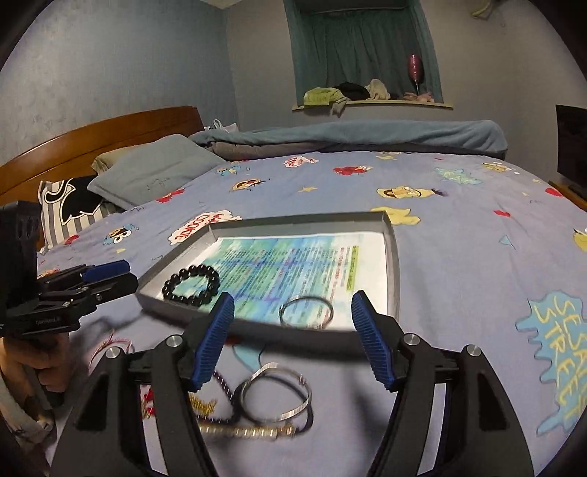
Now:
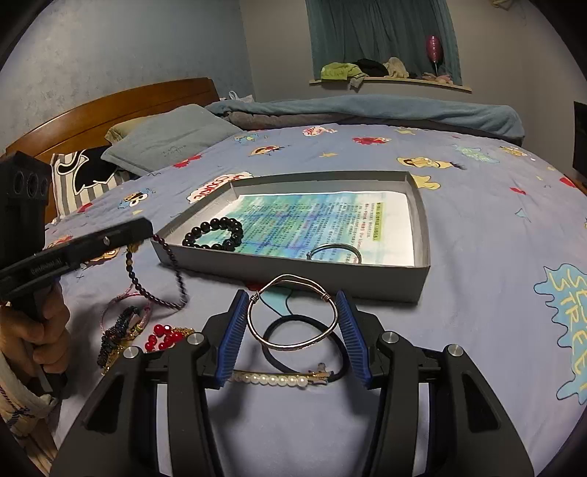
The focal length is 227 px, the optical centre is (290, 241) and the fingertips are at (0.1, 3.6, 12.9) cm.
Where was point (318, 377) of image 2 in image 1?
[285, 431]
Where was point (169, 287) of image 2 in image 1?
[149, 336]
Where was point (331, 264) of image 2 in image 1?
[300, 329]
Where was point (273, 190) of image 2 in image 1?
[250, 233]
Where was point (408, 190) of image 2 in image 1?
[385, 230]
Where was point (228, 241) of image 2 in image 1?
[204, 293]
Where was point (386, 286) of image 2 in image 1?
[353, 346]
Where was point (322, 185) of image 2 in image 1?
[299, 228]
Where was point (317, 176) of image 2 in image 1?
[293, 219]
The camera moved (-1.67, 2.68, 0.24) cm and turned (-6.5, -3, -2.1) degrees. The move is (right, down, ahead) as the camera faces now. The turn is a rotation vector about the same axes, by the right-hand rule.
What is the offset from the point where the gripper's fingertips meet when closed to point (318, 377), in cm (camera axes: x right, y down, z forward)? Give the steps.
Same point in image 1: (285, 431)
Lens distortion: too large to triangulate
Estimated depth ≈ 11.1 cm
Right of the camera ≈ 1.6 cm
Down from the camera ≈ 7.7 cm
From the fingertips = (right, down, depth) − fingertips = (1.6, 7.7, 11.1) − (0.1, 3.6, 12.9) = (1.5, 4.1, -1.8) cm
Between the fingers? no
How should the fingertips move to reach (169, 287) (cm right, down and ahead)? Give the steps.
Same point in image 1: (149, 336)
Lens distortion: too large to triangulate
Estimated depth ≈ 21.3 cm
Right of the camera ≈ -12.9 cm
Down from the camera ≈ 4.9 cm
From the fingertips = (right, down, depth) − fingertips = (-12.9, 4.9, 21.3) − (0.1, 3.6, 12.9) = (-13.0, 1.3, 8.4) cm
Between the fingers? no
